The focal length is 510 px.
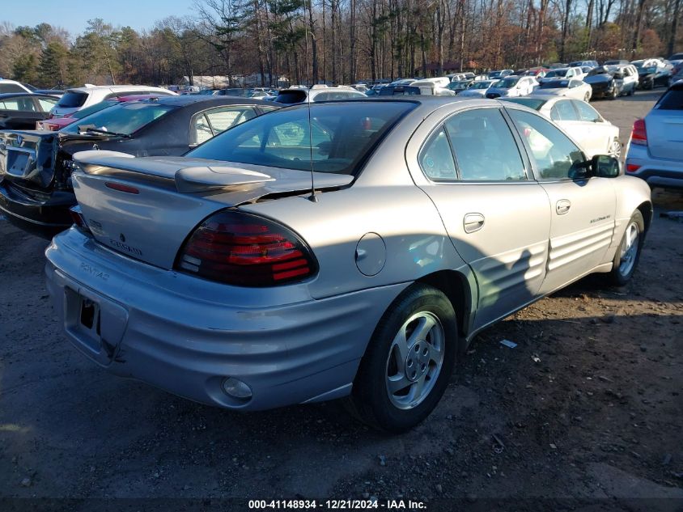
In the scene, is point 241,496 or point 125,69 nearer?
point 241,496

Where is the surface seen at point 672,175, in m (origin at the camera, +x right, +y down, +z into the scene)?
(4.41, -1.08, 6.73)

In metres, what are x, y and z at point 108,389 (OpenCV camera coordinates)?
(-1.38, 0.79, 2.98)

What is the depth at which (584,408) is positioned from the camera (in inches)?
111

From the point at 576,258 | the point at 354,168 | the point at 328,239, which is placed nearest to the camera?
the point at 328,239

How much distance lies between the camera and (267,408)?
6.63 feet

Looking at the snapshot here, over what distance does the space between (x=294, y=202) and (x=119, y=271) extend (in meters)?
0.88

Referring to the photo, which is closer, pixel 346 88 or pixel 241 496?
pixel 241 496

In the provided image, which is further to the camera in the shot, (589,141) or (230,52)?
(230,52)

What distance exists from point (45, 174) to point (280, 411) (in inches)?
136

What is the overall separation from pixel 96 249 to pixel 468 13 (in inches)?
2838

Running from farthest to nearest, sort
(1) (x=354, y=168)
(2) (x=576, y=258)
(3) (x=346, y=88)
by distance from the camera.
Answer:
(3) (x=346, y=88) → (2) (x=576, y=258) → (1) (x=354, y=168)

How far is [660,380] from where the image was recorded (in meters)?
3.09

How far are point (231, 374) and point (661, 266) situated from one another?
4901 millimetres

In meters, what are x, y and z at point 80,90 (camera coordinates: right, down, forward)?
(-6.21, -3.92, 12.00)

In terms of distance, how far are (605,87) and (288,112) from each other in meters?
35.2

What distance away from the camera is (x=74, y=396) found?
2.90 metres

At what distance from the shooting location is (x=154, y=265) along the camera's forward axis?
7.23 ft

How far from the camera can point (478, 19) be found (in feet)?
228

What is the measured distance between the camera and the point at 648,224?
4.76 metres

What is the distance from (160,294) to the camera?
81.1 inches

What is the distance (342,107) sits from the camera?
3.15 m

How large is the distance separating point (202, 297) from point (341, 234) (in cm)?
61
